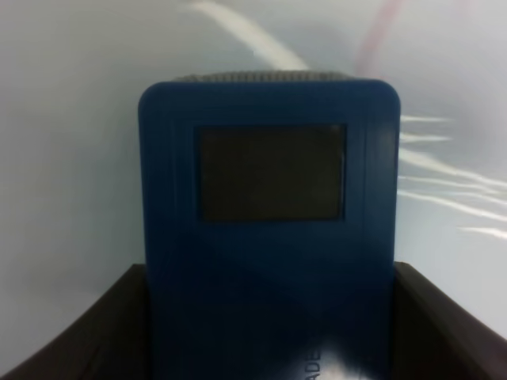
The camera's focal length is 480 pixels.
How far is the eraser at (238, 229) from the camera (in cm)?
10.8
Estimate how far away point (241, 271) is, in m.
0.11
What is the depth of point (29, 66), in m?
0.12
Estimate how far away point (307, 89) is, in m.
0.10
